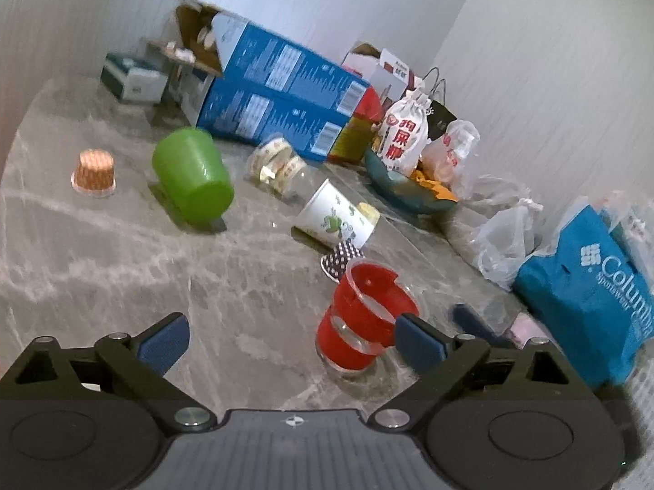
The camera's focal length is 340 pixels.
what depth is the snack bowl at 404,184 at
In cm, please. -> around 64.6 centimetres
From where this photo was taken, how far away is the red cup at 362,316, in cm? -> around 22.7 centimetres
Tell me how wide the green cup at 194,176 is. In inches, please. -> around 2.5 inches
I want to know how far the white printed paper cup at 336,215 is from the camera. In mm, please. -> around 383 millimetres
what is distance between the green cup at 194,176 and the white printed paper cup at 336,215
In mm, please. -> around 165 millimetres
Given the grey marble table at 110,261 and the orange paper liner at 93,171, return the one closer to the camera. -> the grey marble table
